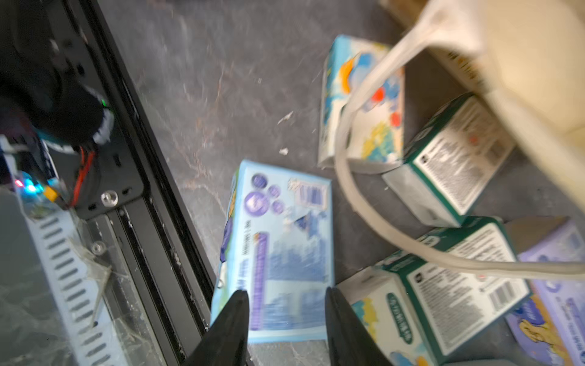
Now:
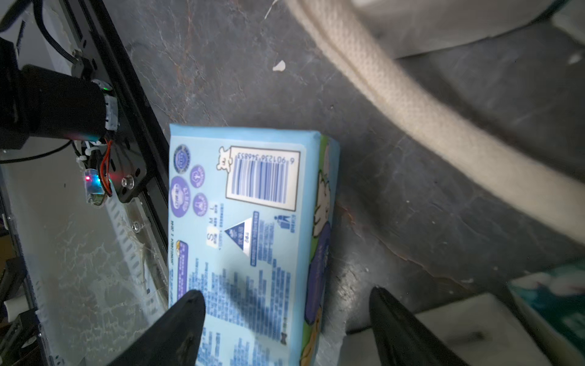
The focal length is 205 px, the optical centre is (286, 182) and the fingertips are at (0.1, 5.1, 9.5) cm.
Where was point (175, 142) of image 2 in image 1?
[251, 171]
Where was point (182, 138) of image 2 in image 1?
[258, 170]
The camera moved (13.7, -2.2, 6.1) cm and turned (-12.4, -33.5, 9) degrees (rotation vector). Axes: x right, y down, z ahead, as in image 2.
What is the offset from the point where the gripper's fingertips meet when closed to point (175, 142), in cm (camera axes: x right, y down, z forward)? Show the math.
Same point in image 1: (251, 171)
Lens distortion: small
Without the rotation = (251, 171) rotated by (12.4, 33.5, -9) degrees = (372, 117)
Shift in x = 372 - 175 = 197 px
Pixels from centre = 372 - 286 = 86 px
Depth = (focal length × move right - pixels from centre × move ahead) / shift = (205 × 13.7 - 86 × 6.1) / 197 = (2808.5 - 524.6) / 197 = 2283.9 / 197 = 11.6 cm
Right of the camera ≈ -6.3 cm
Down from the camera ≈ -2.1 cm
Offset = (right, down, depth) - fingertips = (-6.3, -2.1, 11.6) - (0.1, 5.1, 9.5) = (-6.4, -7.2, 2.1) cm
Would the fingertips close on that exact spot? no
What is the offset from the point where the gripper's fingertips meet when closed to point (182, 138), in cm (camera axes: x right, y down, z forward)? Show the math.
Same point in image 1: (258, 170)
Lens distortion: small
Without the rotation = (258, 170) rotated by (12.4, 33.5, -9) degrees = (380, 114)
Shift in x = 380 - 182 = 198 px
Pixels from centre = 380 - 286 = 94 px
Depth = (focal length × move right - pixels from centre × move ahead) / shift = (205 × 13.7 - 94 × 6.1) / 198 = (2808.5 - 573.4) / 198 = 2235.1 / 198 = 11.3 cm
Right of the camera ≈ -5.7 cm
Down from the camera ≈ -2.2 cm
Offset = (right, down, depth) - fingertips = (-5.7, -2.2, 11.3) - (0.1, 5.1, 9.5) = (-5.8, -7.3, 1.8) cm
Would the fingertips close on that exact spot? no
